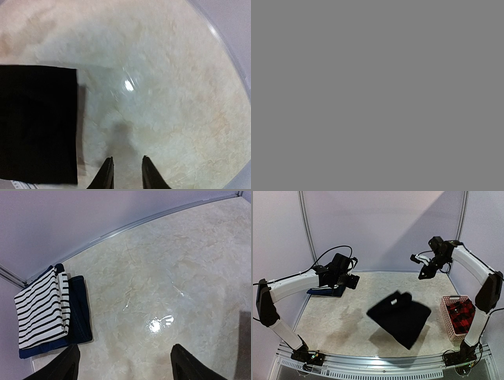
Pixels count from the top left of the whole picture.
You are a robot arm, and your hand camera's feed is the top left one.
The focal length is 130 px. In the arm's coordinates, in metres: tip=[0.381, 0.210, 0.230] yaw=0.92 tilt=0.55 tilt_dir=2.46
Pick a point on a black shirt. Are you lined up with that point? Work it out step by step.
Black shirt: pixel (37, 122)
Spot straight below the gripper: (125, 128)
Error right in the image ≈ -0.221 m
Error up in the image ≈ 0.010 m
Image right, in the arm's axes = (cos(yaw), sin(yaw)) = (cos(0.92), sin(0.92)) = (0.606, 0.796)
Image up, in the arm's axes = (-sin(yaw), cos(yaw)) = (-0.796, 0.606)
Move = error right * image right + error up * image up = -0.221 * (0.606, 0.796) + 0.010 * (-0.796, 0.606) = (-0.142, -0.170) m
New position = tip + move = (0.381, 0.210) + (-0.142, -0.170) = (0.239, 0.040) m
Length of the move = sqrt((-0.142)^2 + (-0.170)^2) = 0.222 m
Lined up (within 0.02 m)? 0.222 >= 0.02, so no
